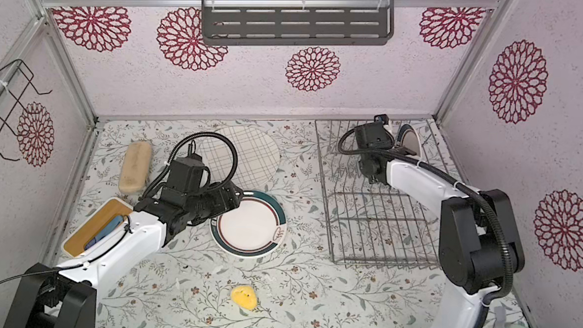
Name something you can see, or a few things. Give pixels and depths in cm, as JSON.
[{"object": "dark rimmed plate in rack", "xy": [408, 134], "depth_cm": 104.8}, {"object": "plaid beige plate", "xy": [258, 158], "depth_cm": 112.3}, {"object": "green rimmed white plate", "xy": [244, 243], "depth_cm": 93.6}, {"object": "yellow tray with blue item", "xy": [113, 209], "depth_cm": 95.1}, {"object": "yellow cheese toy", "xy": [244, 295], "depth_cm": 84.4}, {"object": "wire dish rack", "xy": [369, 223], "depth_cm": 97.8}]
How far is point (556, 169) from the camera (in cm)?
82.2
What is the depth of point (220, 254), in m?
0.933
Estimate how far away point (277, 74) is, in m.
1.160
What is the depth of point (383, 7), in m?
0.946
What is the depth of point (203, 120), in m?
1.236
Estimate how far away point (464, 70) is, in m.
1.109
